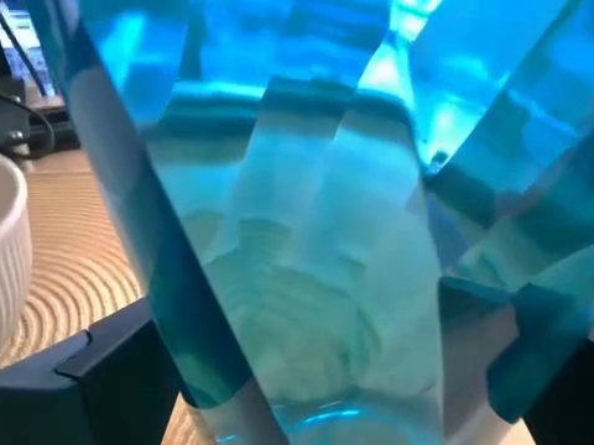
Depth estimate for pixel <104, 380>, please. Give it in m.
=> The depth is 0.064 m.
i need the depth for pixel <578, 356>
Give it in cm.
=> Roughly 7.0 cm.
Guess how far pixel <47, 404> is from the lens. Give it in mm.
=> Roughly 52 mm.
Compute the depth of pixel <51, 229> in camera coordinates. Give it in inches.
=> Roughly 10.7 in.
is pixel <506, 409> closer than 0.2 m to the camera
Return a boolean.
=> true
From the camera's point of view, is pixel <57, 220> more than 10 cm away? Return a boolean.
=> true
